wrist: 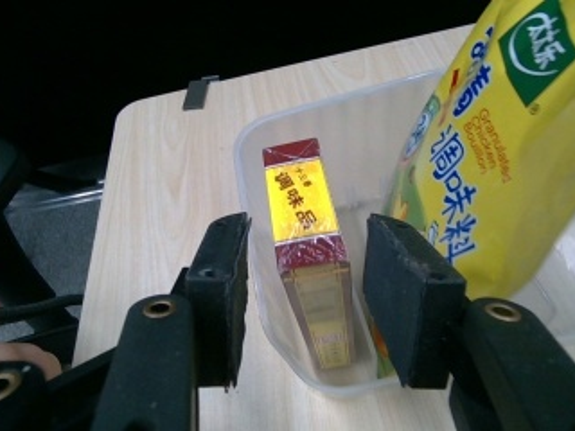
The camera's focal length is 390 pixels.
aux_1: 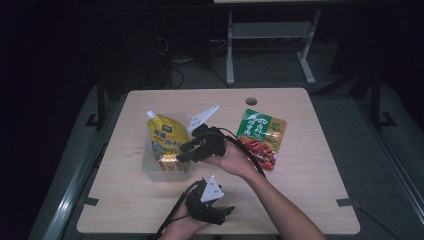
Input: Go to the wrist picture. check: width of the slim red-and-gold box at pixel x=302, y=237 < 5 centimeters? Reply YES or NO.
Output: YES
